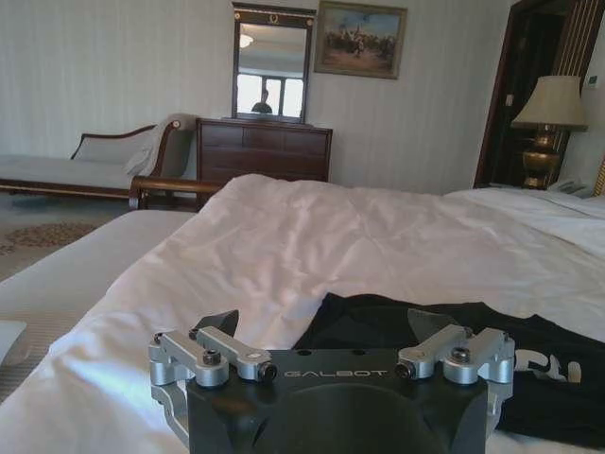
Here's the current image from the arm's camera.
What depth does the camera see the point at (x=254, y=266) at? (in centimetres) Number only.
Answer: 70.2
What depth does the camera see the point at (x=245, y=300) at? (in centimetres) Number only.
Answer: 56.8
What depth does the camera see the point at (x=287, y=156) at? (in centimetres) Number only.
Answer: 317.2
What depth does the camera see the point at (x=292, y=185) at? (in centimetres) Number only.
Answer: 157.7
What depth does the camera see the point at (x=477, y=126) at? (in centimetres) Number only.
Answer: 359.6
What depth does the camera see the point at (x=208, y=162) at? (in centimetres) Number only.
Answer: 316.6
